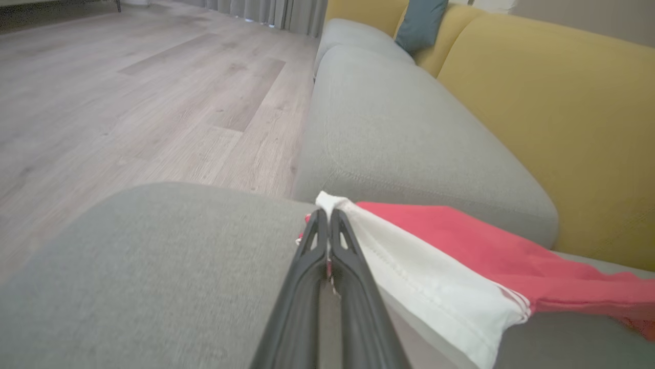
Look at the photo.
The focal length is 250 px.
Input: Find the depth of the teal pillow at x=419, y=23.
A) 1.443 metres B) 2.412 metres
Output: A
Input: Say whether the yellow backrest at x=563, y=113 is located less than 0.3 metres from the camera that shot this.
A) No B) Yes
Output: A
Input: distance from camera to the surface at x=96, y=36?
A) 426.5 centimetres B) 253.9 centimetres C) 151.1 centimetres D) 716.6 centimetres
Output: C
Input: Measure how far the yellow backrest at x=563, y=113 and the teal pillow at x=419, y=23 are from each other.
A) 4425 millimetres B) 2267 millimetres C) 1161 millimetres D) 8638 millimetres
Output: C
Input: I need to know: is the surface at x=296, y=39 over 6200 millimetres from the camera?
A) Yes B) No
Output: B
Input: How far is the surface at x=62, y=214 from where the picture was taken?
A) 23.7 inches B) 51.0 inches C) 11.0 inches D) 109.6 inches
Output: A
